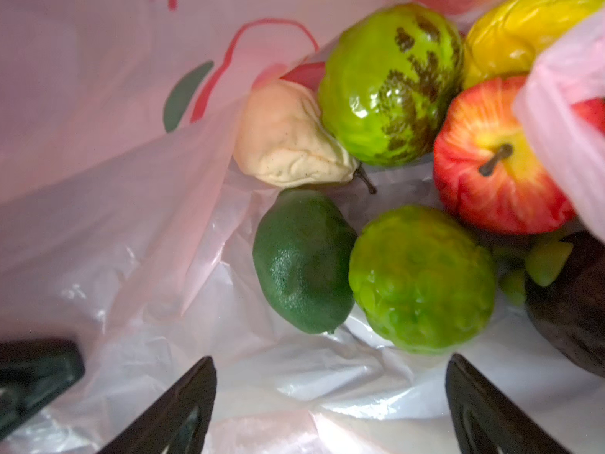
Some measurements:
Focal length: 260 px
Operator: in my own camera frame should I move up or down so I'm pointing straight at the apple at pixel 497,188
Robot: Up.
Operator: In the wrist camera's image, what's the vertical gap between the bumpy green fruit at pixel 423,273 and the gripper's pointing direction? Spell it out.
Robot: Up by two centimetres.
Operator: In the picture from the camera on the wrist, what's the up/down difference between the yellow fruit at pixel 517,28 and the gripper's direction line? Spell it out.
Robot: Up by eleven centimetres.
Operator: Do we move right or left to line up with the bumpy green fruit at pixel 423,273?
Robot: Right.
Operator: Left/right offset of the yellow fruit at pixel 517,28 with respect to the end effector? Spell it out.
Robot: Right by eight centimetres.
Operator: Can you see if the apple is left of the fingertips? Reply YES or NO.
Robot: NO.
